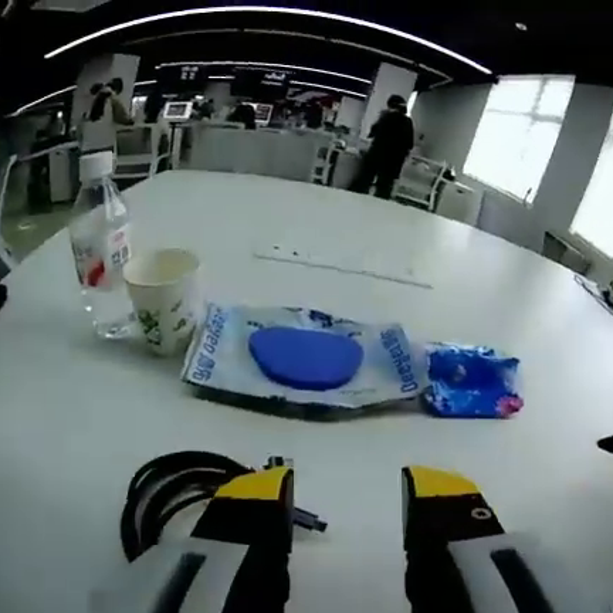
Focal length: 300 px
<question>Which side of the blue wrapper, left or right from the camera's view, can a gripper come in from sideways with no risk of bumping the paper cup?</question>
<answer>right</answer>
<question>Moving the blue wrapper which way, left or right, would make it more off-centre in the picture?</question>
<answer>right</answer>
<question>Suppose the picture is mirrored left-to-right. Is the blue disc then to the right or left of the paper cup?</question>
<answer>left</answer>
